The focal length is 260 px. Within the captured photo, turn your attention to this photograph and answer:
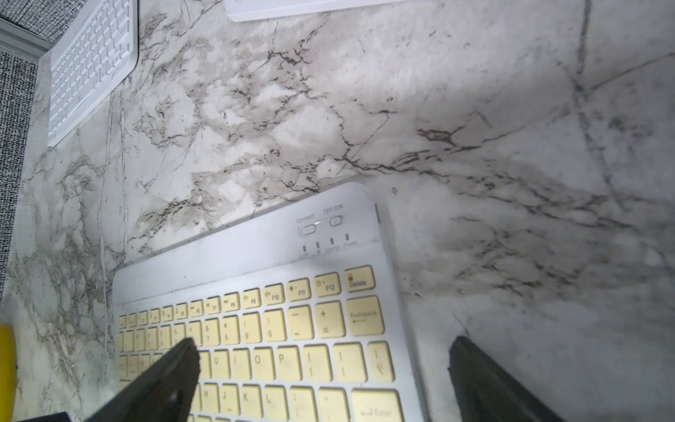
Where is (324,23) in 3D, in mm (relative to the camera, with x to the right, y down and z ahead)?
(-8, -97, 143)

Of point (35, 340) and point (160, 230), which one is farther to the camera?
point (35, 340)

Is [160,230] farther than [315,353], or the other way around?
[160,230]

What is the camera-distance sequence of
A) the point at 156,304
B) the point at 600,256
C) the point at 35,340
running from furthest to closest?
the point at 35,340 > the point at 156,304 > the point at 600,256

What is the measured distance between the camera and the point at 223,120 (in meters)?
0.178

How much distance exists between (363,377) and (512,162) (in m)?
0.102

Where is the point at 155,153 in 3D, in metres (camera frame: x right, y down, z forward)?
(-0.157, -0.046, 0.216)

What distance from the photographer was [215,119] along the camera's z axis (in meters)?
0.182

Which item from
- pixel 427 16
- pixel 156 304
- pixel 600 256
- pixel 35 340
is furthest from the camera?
pixel 35 340

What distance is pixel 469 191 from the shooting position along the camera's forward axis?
103 mm

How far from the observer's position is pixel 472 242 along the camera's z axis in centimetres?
10.1

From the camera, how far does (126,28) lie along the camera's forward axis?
0.253 m

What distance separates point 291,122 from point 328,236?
0.066 meters

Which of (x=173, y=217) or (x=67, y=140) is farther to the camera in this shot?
(x=67, y=140)

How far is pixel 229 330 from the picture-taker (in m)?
0.156

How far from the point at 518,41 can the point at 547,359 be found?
4.14 inches

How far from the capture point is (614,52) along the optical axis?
8.7cm

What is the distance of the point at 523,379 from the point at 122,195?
12.23 inches

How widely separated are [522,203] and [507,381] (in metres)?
0.054

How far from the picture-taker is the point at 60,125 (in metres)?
0.330

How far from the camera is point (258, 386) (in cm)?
14.2

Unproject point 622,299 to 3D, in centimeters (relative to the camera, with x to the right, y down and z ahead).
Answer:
(8.5, 2.5, 8.2)

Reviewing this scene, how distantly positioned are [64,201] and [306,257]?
369 millimetres
